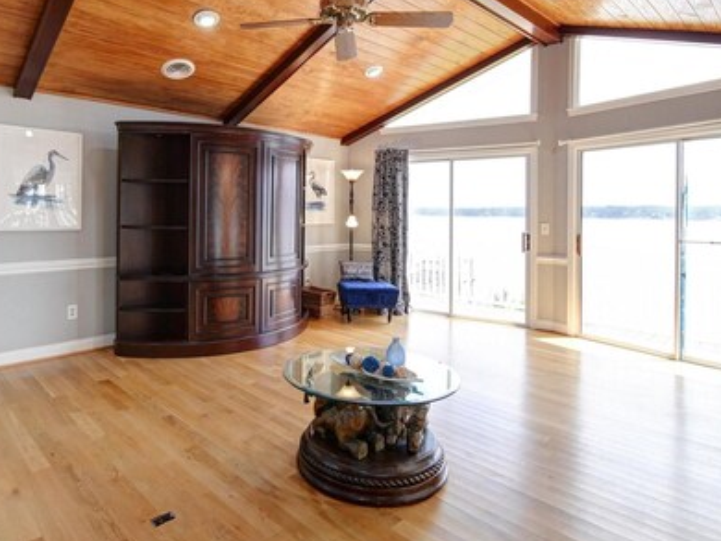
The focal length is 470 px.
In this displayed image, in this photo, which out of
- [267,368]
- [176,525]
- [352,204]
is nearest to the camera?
[176,525]

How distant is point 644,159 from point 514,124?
135cm

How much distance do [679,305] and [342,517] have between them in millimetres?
3971

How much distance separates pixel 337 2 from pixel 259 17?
1.43 metres

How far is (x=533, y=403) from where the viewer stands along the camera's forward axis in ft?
12.0

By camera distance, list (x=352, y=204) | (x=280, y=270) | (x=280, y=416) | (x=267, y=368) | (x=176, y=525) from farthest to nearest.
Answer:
(x=352, y=204) > (x=280, y=270) > (x=267, y=368) > (x=280, y=416) > (x=176, y=525)

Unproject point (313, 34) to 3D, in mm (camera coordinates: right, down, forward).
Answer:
(-438, -2129, 3977)

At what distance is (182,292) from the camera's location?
14.5ft

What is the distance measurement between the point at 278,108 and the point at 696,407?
460 cm

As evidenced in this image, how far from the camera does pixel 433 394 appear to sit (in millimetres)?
2521

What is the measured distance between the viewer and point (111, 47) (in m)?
3.39

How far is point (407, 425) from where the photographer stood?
265cm

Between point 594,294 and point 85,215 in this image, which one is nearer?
point 85,215

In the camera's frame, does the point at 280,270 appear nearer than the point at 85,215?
No

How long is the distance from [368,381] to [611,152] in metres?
3.96

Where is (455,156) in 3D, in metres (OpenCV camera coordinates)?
(1.16, -1.49, 6.07)

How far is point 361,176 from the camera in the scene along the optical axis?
22.5 feet

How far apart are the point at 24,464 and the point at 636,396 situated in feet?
13.3

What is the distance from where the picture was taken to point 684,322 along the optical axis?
480 cm

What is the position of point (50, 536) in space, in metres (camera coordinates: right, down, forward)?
(-1.29, 1.09, 1.95)

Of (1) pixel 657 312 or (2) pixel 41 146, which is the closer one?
(2) pixel 41 146

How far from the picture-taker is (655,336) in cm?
505

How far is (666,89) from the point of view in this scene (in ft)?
15.0
